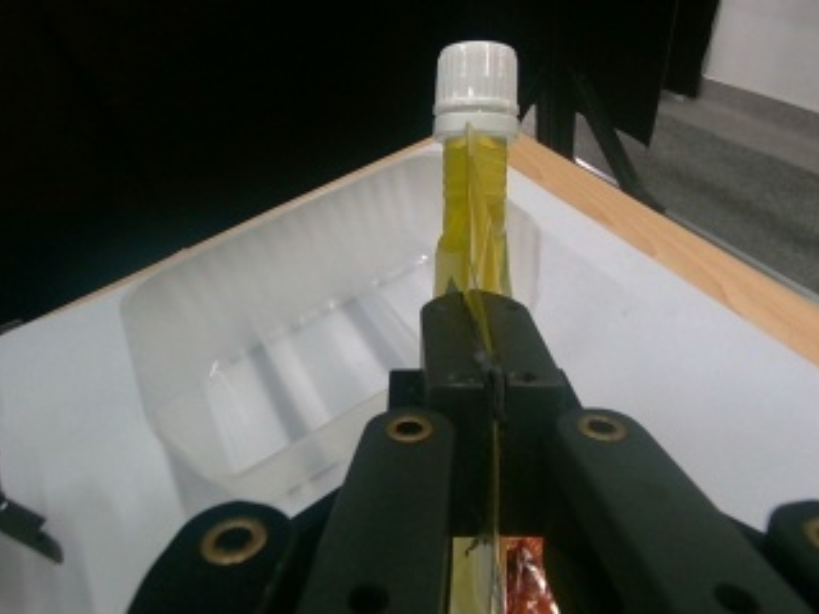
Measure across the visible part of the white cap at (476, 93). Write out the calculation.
Physical span ≈ 2.0 cm
Edges: (476, 42), (476, 129)
Span in the image = 129 - 42 = 87 px
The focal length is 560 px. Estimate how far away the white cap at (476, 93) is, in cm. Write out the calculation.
Depth = focal length · physical span / span in the image = 560 · 2.0 / 87 = 12.9 cm
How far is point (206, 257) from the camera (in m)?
0.36
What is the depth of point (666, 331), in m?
0.37
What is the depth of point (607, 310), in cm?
38.9
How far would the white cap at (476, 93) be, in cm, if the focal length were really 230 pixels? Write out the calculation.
Depth = focal length · physical span / span in the image = 230 · 2.0 / 87 = 5.3 cm
